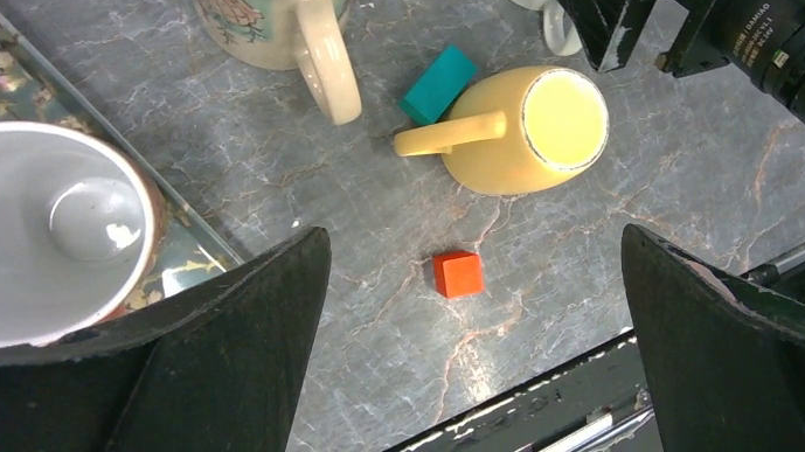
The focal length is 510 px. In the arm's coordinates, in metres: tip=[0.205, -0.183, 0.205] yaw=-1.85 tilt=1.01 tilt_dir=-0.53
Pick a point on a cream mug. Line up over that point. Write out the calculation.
Cream mug: pixel (521, 136)
Spot straight below the gripper: (366, 224)
Error right in the picture ≈ 0.062 m
Error up in the picture ≈ 0.047 m
Picture right, in the arm's axes = (cos(yaw), sin(yaw)) = (cos(-1.85), sin(-1.85)) = (-0.276, -0.961)
Picture up, in the arm's axes = (-sin(yaw), cos(yaw)) = (0.961, -0.276)
Move = error right × picture right + error up × picture up = 0.062 × (-0.276, -0.961) + 0.047 × (0.961, -0.276) = (0.028, -0.073) m
Goal = tip + move = (0.205, -0.183) + (0.028, -0.073) = (0.233, -0.256) m
Length of the move = √(0.028² + (-0.073)²) = 0.078 m
Already lined up (within 0.02 m)? 0.078 ≥ 0.02, so no
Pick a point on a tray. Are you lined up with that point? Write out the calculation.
Tray: pixel (26, 92)
Spot straight below the gripper: (366, 224)
Error right in the picture ≈ -0.180 m
Error up in the picture ≈ 0.071 m
Picture right, in the arm's axes = (cos(yaw), sin(yaw)) = (cos(-1.85), sin(-1.85)) = (-0.276, -0.961)
Picture up, in the arm's axes = (-sin(yaw), cos(yaw)) = (0.961, -0.276)
Move = error right × picture right + error up × picture up = -0.180 × (-0.276, -0.961) + 0.071 × (0.961, -0.276) = (0.118, 0.153) m
Goal = tip + move = (0.205, -0.183) + (0.118, 0.153) = (0.323, -0.030) m
Length of the move = √(0.118² + 0.153²) = 0.193 m
Lined up (within 0.02 m)? 0.193 ≥ 0.02, so no
